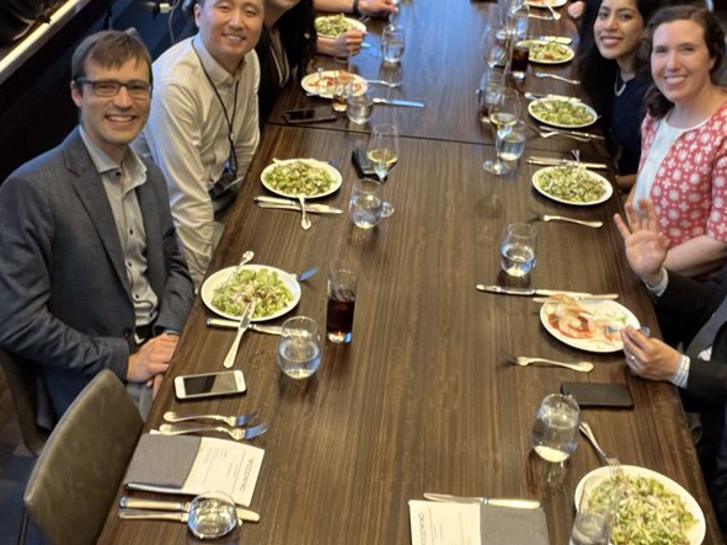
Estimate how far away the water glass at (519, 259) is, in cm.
233.0
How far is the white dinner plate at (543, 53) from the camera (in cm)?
382.2
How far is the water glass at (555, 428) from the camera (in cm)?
177.3
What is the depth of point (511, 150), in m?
2.859
